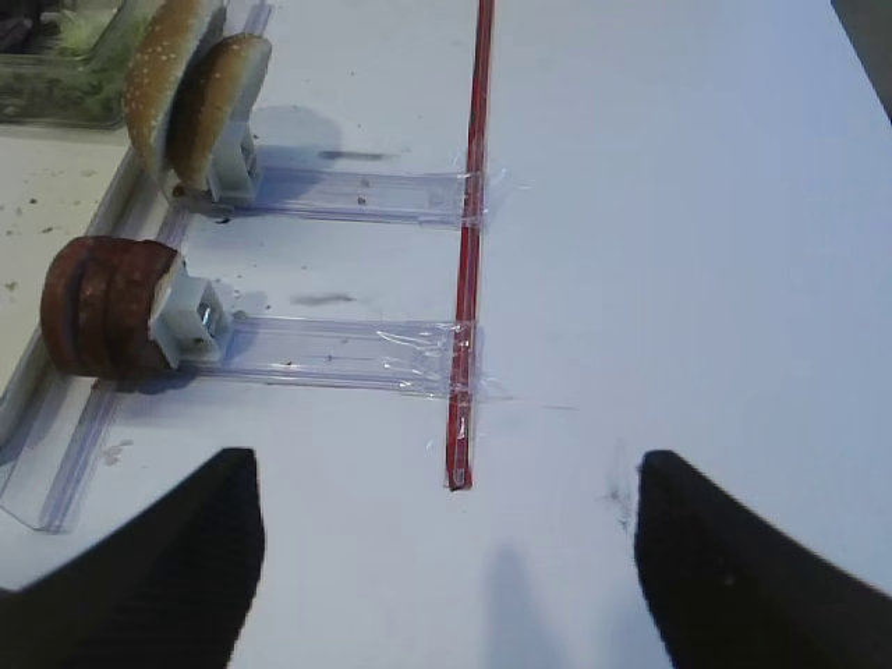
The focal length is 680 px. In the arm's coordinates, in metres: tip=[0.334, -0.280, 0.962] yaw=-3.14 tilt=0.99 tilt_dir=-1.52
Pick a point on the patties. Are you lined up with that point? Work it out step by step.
Patties: at (95, 307)
Going straight down, the gripper lands at: (476, 656)
Offset right in the image ≈ -0.152 m
Offset up in the image ≈ 0.120 m
Image right, in the arm's axes = (cos(yaw), sin(yaw)) = (cos(-3.14), sin(-3.14)) = (-1.000, -0.002)
Image up, in the arm's axes = (-sin(yaw), cos(yaw)) = (0.002, -1.000)
Move = offset right × image right + offset up × image up = -0.152 × (-1.000, -0.002) + 0.120 × (0.002, -1.000) = (0.152, -0.120) m
New position = tip + move = (0.334, -0.280) + (0.152, -0.120) = (0.486, -0.400) m
Length of the move = √(0.152² + (-0.120)²) = 0.194 m
Lined up (within 0.02 m)? 0.194 ≥ 0.02, so no
